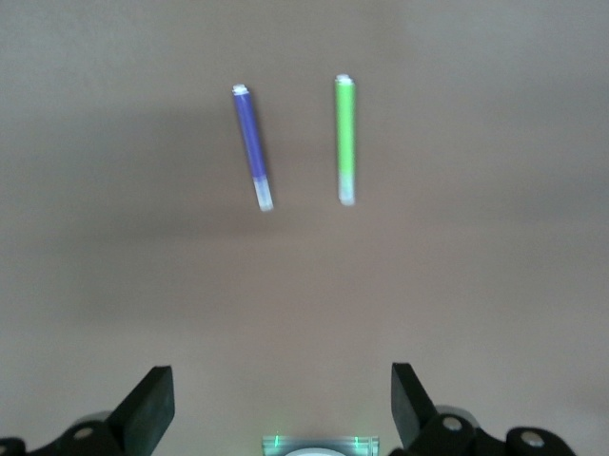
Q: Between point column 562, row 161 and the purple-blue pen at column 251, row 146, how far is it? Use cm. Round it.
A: 34
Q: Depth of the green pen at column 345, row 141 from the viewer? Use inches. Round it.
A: 15
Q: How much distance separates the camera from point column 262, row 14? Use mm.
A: 348
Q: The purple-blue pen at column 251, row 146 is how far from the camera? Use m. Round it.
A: 0.39
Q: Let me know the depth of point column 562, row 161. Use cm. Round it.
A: 40
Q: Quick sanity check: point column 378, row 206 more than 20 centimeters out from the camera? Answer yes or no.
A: Yes
